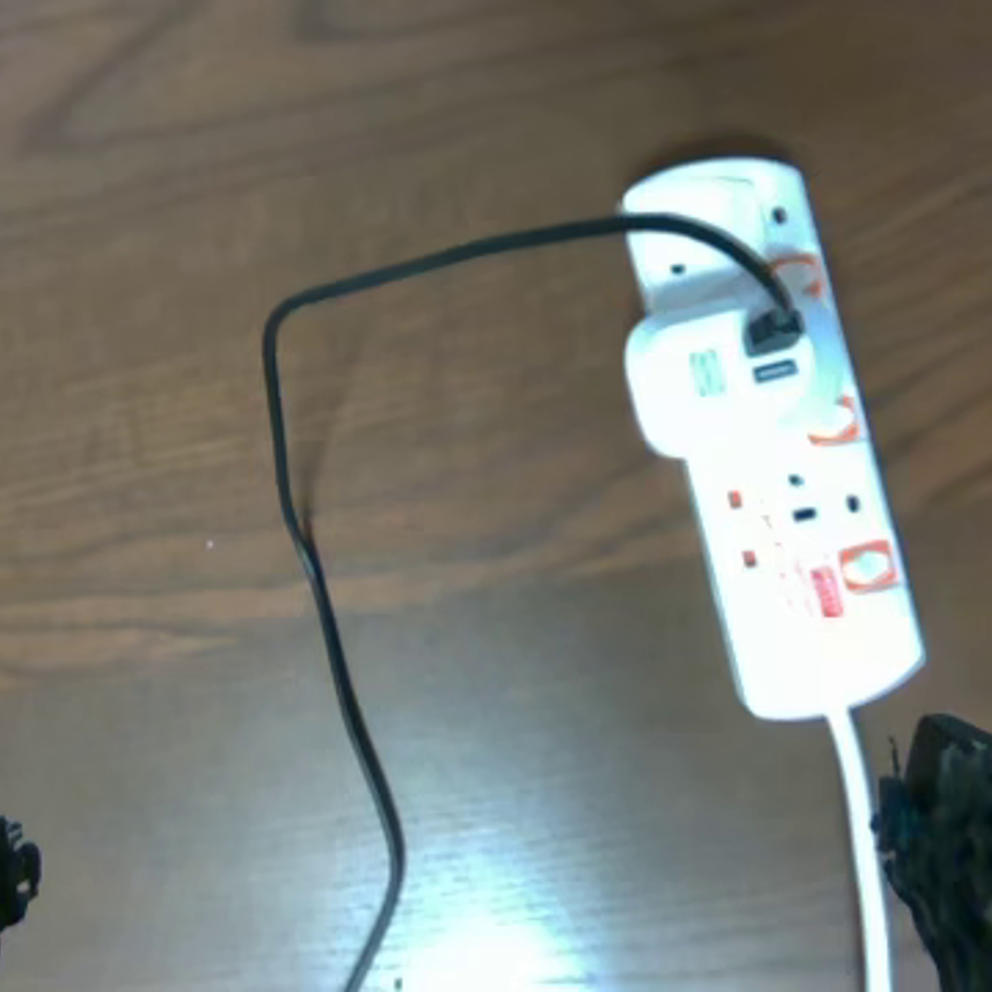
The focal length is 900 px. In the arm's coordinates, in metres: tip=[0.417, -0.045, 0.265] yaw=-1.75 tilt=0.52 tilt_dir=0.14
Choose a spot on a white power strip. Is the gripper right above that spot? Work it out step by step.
White power strip: pixel (750, 411)
Going straight down, the gripper lands at: (540, 623)
Error right in the image ≈ 0.073 m
Error up in the image ≈ 0.076 m
Image right, in the arm's axes = (cos(yaw), sin(yaw)) = (cos(-1.75), sin(-1.75)) = (-0.178, -0.984)
Image up, in the arm's axes = (-sin(yaw), cos(yaw)) = (0.984, -0.178)
Move = error right × image right + error up × image up = 0.073 × (-0.178, -0.984) + 0.076 × (0.984, -0.178) = (0.062, -0.085) m
New position = tip + move = (0.417, -0.045) + (0.062, -0.085) = (0.479, -0.130) m
Distance to move = √(0.062² + (-0.085)²) = 0.105 m
Lined up (within 0.02 m)? 0.105 ≥ 0.02, so no
